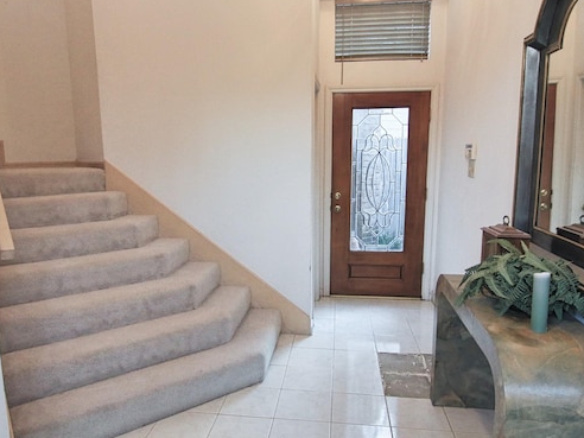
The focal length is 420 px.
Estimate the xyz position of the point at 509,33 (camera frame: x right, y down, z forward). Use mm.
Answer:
(1167, -993, 2300)

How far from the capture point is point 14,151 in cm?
373

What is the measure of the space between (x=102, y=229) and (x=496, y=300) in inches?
94.6

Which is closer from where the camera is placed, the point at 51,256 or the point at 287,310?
the point at 51,256

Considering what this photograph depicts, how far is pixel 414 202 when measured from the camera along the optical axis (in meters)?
4.01

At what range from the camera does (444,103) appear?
3.80 m

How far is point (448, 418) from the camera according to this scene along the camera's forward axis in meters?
2.26

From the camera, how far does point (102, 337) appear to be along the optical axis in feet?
7.58

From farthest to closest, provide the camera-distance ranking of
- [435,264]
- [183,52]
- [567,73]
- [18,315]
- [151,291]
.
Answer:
1. [435,264]
2. [183,52]
3. [151,291]
4. [18,315]
5. [567,73]

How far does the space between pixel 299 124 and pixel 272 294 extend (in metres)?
1.35

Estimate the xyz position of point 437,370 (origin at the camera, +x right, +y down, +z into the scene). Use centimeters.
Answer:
(80, 84, 235)

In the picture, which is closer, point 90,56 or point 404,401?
point 404,401

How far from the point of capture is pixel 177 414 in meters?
2.27

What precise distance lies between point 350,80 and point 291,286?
1.98 m

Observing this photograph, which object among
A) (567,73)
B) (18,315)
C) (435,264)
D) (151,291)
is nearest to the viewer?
(567,73)

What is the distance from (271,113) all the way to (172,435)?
221 cm

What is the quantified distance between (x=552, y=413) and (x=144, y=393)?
71.4 inches

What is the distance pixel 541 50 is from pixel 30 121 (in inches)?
156

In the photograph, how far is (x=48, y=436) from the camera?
6.25 feet

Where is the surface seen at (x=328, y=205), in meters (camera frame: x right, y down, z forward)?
(0.35, -0.12, 4.06)

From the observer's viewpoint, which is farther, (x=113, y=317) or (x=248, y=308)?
(x=248, y=308)

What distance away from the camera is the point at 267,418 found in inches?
88.8

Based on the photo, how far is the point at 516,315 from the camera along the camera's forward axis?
5.27 ft
